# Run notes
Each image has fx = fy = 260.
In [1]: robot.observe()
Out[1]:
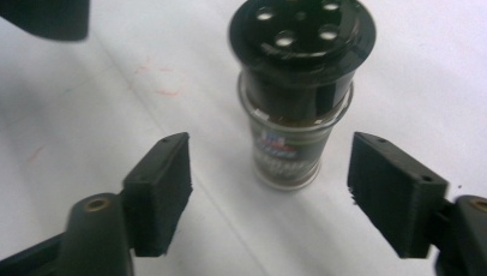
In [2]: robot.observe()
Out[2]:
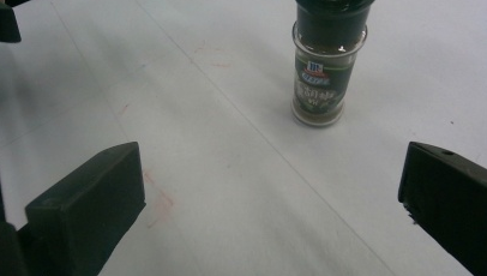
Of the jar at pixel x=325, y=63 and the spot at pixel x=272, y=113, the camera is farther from the spot at pixel x=272, y=113.
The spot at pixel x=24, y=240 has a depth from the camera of 5 centimeters.
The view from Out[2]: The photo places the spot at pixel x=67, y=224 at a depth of 5 centimeters.
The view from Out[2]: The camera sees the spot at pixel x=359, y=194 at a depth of 18 centimeters.
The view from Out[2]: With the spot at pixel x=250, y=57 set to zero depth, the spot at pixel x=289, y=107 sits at -4 centimeters.
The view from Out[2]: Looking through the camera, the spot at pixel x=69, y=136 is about 24 centimeters away.
